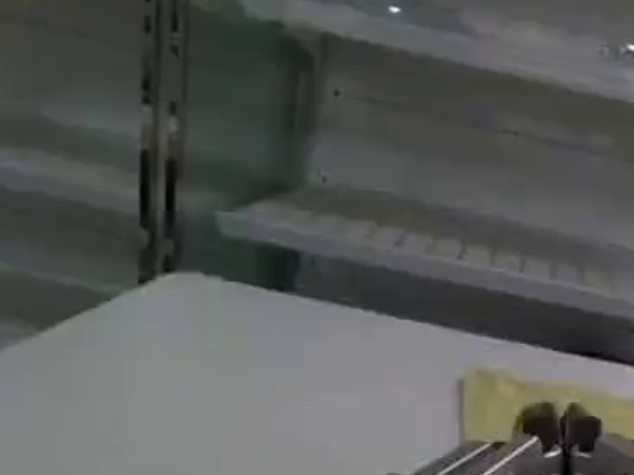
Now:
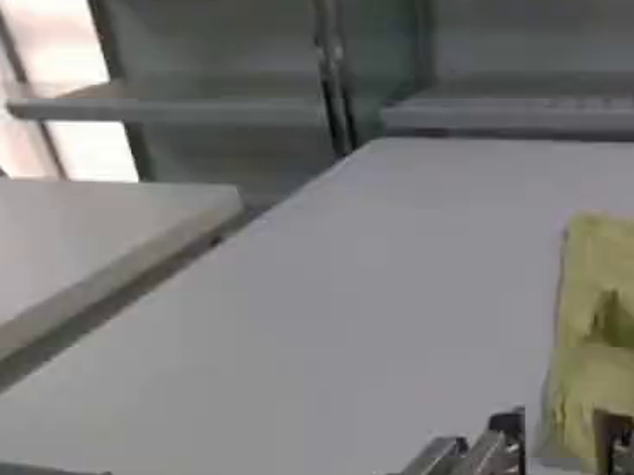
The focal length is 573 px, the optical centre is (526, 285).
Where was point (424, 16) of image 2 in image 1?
[302, 114]
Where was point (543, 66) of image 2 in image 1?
[427, 197]
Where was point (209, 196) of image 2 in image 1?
out of view
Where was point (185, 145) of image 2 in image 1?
out of view
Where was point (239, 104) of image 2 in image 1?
[21, 160]
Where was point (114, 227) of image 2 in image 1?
out of view
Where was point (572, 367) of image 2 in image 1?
out of view
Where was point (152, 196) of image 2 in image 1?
out of view
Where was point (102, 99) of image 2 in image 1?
out of view
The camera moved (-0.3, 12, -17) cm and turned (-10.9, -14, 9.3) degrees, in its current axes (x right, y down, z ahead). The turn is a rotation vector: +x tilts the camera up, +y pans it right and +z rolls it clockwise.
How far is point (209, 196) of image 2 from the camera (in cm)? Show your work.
In image 1: out of view, so can't triangulate
Estimated depth ≈ 59.6 cm
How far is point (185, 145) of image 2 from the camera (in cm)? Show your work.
In image 1: out of view, so can't triangulate
Estimated depth ≈ 166.2 cm
